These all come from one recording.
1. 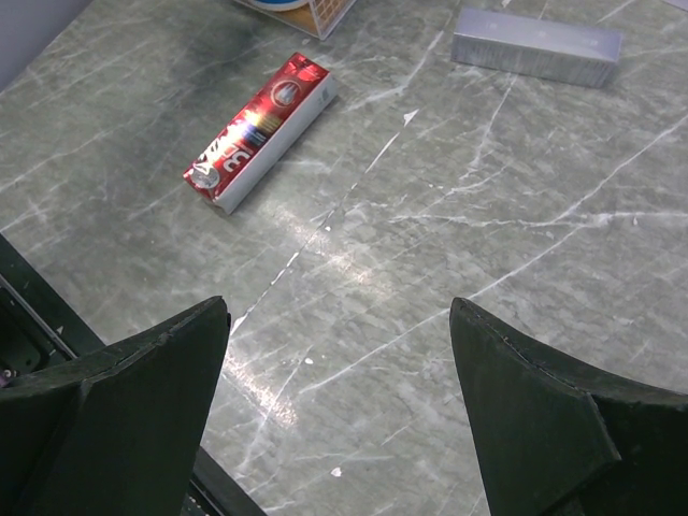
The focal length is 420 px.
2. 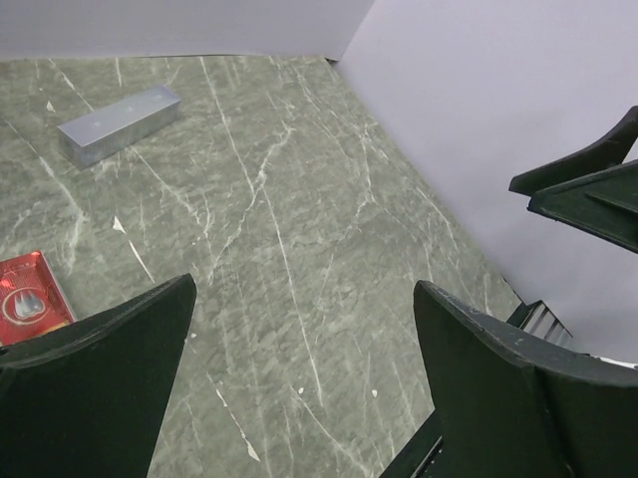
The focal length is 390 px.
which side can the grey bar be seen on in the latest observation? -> left
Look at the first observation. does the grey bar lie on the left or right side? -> right
